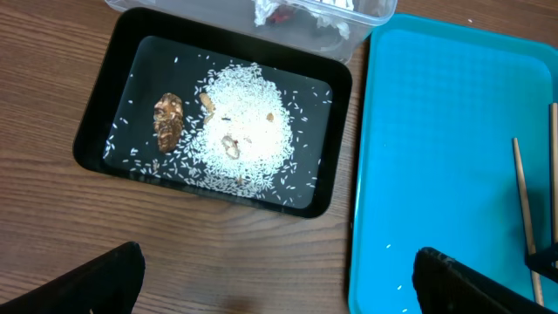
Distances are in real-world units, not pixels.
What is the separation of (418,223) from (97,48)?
447 millimetres

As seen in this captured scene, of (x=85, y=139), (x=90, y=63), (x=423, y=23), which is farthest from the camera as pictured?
(x=423, y=23)

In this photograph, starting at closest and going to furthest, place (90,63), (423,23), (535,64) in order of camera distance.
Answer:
(90,63) → (423,23) → (535,64)

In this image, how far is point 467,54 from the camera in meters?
0.403

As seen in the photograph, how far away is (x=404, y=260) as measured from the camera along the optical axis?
345 millimetres

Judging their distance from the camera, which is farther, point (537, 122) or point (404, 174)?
point (537, 122)

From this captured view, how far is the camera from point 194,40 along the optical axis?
34.0cm

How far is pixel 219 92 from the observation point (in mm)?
343

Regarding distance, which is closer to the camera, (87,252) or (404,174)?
(87,252)

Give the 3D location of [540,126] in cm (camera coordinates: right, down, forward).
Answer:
(37.1, -4.6, 40.1)

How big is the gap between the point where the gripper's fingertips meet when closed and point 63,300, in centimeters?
5.8

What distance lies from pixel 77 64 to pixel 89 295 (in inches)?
13.91

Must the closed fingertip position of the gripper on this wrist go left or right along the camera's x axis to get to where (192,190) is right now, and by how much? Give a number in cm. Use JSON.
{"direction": "left", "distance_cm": 9.8}

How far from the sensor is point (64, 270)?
0.972ft

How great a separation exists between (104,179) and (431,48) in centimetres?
45.5

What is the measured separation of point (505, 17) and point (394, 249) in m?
0.389

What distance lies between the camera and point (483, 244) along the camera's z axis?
362mm

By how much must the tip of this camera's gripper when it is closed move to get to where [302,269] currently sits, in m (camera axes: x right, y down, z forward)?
(0.027, 0.097, 0.235)

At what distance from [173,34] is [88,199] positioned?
0.697 feet

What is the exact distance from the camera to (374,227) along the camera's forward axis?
1.134 feet

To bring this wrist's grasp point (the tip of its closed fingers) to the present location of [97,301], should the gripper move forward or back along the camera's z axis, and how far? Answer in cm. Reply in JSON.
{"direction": "back", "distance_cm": 2.3}

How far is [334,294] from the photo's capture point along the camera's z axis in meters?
0.331

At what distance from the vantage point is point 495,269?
1.177ft

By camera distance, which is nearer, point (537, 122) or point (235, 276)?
point (235, 276)

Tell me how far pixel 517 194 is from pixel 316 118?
293 millimetres

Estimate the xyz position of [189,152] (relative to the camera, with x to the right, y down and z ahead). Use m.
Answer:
(-0.105, -0.007, 0.329)

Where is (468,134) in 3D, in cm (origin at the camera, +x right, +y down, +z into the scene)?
(25.7, -3.2, 38.4)
